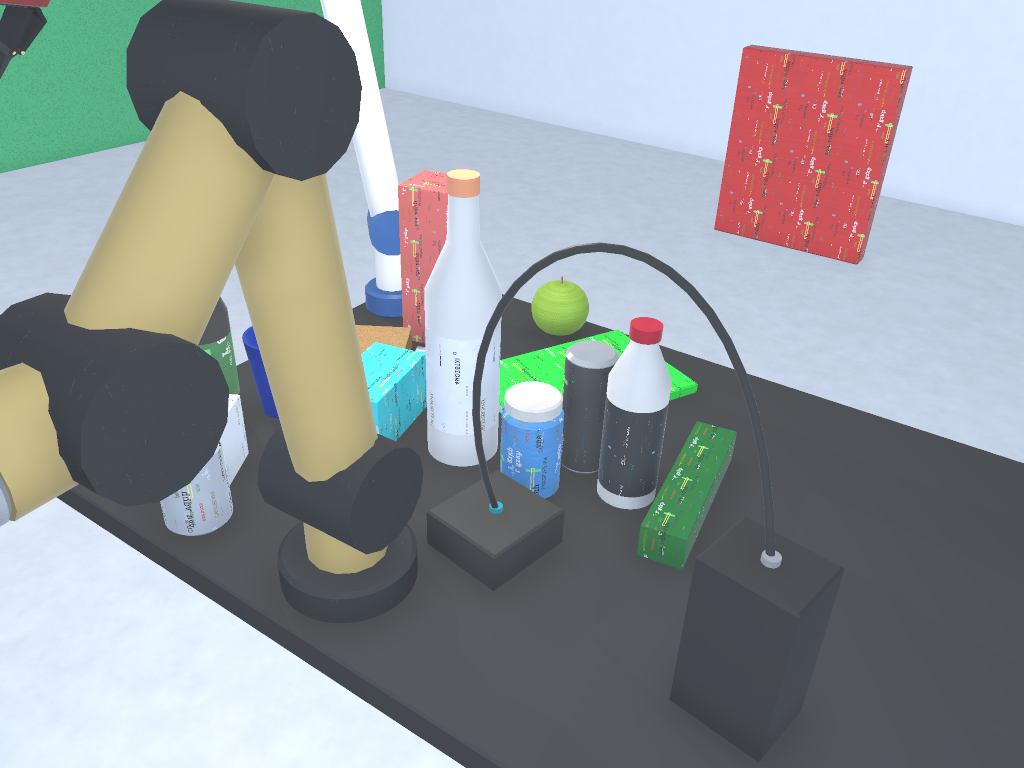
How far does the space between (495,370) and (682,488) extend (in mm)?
217

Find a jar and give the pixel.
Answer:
(532,436)

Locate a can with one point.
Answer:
(585, 403)

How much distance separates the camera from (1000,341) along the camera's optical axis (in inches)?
99.68

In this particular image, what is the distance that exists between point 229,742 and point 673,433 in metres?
0.849

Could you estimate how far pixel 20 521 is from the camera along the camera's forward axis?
1.718m

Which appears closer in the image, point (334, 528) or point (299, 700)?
point (334, 528)

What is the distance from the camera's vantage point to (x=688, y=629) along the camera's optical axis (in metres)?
0.613

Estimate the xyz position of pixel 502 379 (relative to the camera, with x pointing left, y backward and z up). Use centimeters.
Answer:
(1.1, -103.9, 0.5)

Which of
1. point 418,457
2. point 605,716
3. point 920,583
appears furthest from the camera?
point 920,583

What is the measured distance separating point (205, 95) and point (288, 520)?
0.461 meters

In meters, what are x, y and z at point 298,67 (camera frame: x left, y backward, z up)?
(0.117, -0.472, 0.174)

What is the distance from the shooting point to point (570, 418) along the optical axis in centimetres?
87.0

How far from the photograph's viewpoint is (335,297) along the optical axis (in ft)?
1.900

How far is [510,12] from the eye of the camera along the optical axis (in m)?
4.411

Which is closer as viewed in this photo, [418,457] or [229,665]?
[418,457]

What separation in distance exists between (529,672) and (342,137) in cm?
42.3

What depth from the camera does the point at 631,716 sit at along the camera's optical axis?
0.644 m

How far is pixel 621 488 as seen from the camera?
0.842 m
